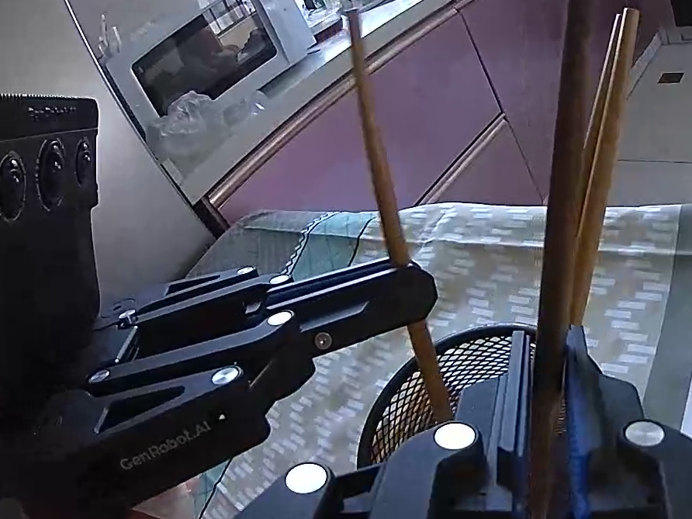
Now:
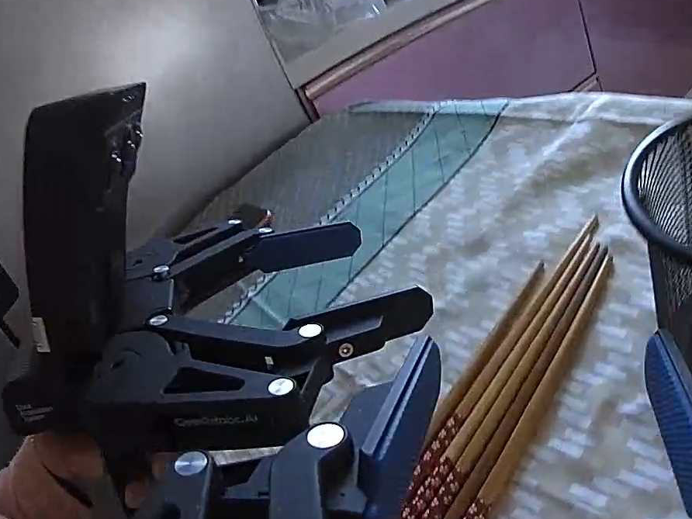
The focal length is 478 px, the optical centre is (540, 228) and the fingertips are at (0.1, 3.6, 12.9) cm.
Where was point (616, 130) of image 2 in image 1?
[458, 254]
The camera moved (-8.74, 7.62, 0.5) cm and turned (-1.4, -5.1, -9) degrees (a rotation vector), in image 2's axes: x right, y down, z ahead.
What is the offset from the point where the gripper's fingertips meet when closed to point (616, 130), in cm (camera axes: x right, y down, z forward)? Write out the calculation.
Same point in image 1: (458, 254)
Lens distortion: small
With the camera's turn undone = (458, 254) rotated by (1.4, 5.1, 9) degrees = (499, 232)
Disparity in x = 499 - 616 = -117 px
Pixels from centre = 499 - 540 = -41 px
Depth = (focal length * move right - pixels from centre * move ahead) / disparity = (478 * (-8.74) - (-41) * 0.5) / (-117) = (-4177.72 - (-20.5)) / (-117) = -4157.22 / (-117) = 35.5 cm
Right of the camera: about 5.8 cm
Down from the camera: about -7.5 cm
From the fingertips = (right, down, depth) - fingertips = (5.8, -7.5, 35.5) - (0.1, 3.6, 12.9) = (5.7, -11.1, 22.6) cm
Between the fingers? no
